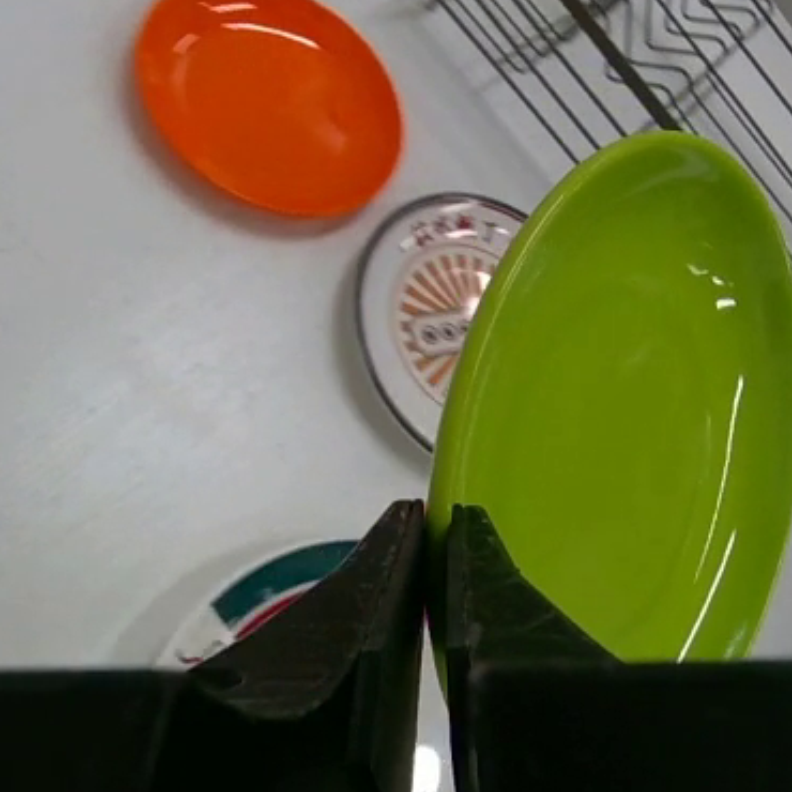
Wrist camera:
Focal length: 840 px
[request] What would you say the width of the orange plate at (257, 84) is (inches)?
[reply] Around 5.8 inches
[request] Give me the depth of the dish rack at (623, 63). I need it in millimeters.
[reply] Around 467 millimeters
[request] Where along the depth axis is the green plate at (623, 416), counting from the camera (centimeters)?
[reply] Around 19.3 centimeters
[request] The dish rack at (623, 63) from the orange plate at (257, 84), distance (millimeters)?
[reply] Around 205 millimeters
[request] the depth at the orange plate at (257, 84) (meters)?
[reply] Around 0.467 meters
